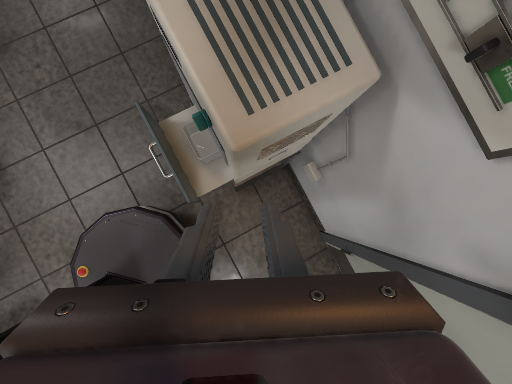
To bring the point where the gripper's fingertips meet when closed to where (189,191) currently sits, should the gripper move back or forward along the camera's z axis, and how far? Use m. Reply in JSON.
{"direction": "forward", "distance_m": 0.616}

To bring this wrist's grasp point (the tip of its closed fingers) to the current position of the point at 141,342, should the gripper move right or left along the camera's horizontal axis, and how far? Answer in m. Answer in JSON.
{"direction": "left", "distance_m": 0.017}

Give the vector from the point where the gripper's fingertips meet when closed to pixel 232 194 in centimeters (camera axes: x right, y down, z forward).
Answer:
(-12.5, -0.2, 118.0)

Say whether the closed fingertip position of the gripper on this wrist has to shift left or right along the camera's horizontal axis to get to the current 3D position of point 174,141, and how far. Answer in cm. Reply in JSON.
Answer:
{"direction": "left", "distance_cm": 29.6}

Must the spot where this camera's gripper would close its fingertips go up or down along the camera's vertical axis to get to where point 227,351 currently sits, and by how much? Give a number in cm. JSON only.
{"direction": "down", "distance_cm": 2.0}

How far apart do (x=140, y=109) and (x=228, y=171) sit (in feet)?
1.15

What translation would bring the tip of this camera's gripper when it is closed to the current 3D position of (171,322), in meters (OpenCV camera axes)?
(-0.011, 0.017, -0.102)

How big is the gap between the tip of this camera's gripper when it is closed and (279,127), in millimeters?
234

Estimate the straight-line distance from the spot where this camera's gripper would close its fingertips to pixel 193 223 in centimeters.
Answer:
121.7

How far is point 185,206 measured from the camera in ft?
4.33

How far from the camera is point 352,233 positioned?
3.100 ft

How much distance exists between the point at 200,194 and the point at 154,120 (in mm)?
311

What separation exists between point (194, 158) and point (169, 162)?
0.17m

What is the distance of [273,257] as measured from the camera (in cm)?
10.4

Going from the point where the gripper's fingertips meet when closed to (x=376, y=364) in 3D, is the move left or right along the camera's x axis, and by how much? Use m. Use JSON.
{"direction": "right", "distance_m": 0.036}

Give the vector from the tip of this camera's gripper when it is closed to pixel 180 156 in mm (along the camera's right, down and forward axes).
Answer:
(-273, -150, 714)

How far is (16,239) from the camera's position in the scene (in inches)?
49.05

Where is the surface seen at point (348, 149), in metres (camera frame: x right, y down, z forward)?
(0.259, -0.119, 0.653)

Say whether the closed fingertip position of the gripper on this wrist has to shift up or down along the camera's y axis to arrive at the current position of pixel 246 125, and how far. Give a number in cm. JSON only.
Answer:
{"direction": "up", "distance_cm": 11.7}

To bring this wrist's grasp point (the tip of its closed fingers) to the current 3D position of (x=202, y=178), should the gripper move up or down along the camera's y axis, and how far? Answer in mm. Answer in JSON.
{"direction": "up", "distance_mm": 67}
